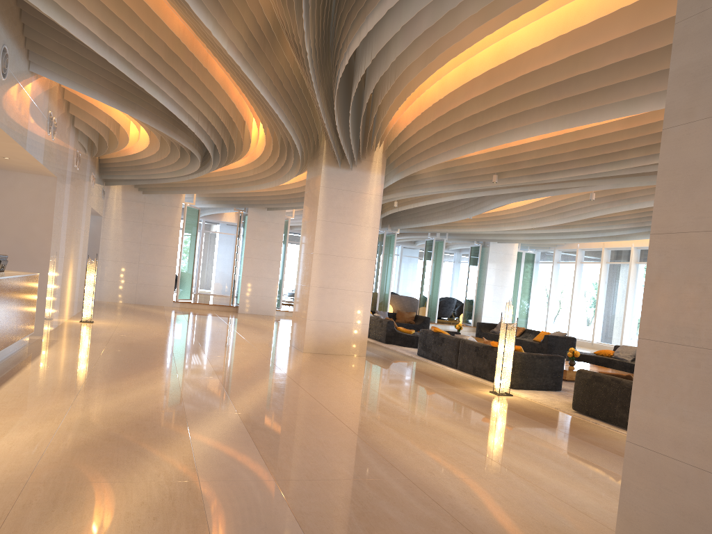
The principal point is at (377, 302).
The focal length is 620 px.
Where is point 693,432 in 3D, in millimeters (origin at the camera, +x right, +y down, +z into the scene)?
(1680, 688, 3276)

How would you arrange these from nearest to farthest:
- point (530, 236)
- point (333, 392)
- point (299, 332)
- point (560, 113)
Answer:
point (560, 113) → point (333, 392) → point (299, 332) → point (530, 236)

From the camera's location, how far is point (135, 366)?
26.8ft

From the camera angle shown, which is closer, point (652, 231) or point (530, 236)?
point (652, 231)

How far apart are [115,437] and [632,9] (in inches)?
222

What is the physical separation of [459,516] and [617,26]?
14.7 feet

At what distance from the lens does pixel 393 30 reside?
5.37 meters

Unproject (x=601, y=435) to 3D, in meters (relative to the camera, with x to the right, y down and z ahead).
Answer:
(2.50, 1.48, 6.86)

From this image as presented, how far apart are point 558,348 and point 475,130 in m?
8.74

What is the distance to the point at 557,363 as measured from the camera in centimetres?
979

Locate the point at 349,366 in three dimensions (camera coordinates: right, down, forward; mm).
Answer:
(-467, 1072, 10301)

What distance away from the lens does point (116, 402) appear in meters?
5.99

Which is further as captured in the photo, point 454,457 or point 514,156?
point 514,156

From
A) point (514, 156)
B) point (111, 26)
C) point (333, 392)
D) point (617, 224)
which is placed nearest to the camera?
point (111, 26)

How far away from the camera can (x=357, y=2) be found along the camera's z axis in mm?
5266

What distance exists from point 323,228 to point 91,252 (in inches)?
411

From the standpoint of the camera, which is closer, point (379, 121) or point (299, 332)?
point (379, 121)

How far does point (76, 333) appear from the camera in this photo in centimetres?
1090

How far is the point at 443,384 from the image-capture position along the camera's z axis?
939 cm

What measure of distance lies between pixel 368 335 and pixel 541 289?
11.2 metres

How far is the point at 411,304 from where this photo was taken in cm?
2548

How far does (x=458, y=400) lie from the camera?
8125 mm

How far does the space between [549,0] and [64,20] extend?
4.50m
